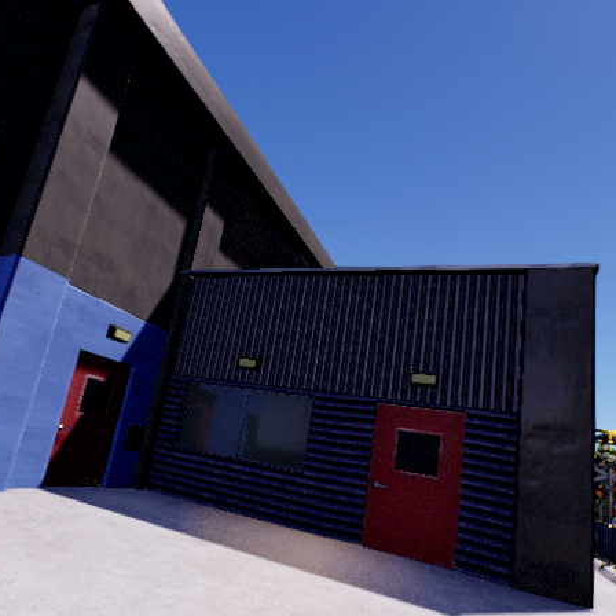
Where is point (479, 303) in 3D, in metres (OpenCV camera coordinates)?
(3.01, -0.04, 8.14)

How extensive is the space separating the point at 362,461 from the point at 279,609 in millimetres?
4256

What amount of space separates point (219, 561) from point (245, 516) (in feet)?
11.5

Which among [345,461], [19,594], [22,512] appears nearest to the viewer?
[19,594]

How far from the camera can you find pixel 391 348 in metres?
8.37

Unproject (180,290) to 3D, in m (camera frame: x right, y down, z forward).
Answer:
(-3.06, -0.38, 10.35)

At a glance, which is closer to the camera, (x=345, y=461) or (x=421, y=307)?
(x=345, y=461)

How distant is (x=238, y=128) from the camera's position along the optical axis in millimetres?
11535

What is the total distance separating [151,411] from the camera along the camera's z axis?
31.0 ft

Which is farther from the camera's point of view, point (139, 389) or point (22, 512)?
point (139, 389)

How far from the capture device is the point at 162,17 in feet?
28.9

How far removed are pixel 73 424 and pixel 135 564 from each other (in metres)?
4.47

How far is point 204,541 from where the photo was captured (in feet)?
18.4

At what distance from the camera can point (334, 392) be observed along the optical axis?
8424 millimetres

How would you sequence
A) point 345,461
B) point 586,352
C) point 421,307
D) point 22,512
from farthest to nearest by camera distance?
point 421,307, point 345,461, point 586,352, point 22,512

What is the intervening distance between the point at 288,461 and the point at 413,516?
2449 millimetres

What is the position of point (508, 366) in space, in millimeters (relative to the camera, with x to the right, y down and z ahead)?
(3308, 1012, 7604)

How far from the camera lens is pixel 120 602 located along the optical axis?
3173 mm

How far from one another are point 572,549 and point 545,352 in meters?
2.86

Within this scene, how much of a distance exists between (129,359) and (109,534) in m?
4.44

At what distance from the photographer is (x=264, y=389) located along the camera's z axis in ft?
29.5

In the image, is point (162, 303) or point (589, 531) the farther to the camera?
point (162, 303)

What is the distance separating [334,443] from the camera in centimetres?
807
